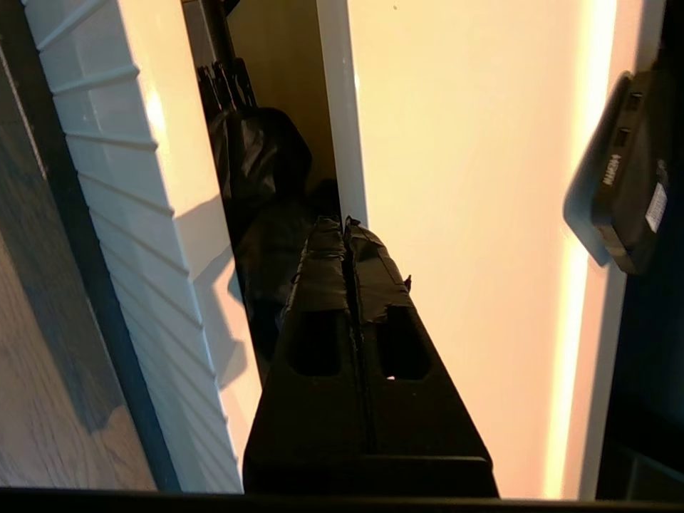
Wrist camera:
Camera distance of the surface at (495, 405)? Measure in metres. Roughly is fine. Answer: Around 0.32 metres.
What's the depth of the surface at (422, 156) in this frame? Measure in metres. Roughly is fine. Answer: Estimated at 0.22 metres.
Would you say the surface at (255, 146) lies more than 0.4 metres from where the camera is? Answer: Nope
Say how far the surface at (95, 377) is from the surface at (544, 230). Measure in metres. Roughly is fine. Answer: I'd say 0.53 metres.
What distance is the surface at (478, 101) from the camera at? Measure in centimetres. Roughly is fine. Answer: It's about 23 centimetres away.
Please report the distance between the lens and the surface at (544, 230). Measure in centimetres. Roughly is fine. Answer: The surface at (544, 230) sits about 31 centimetres away.
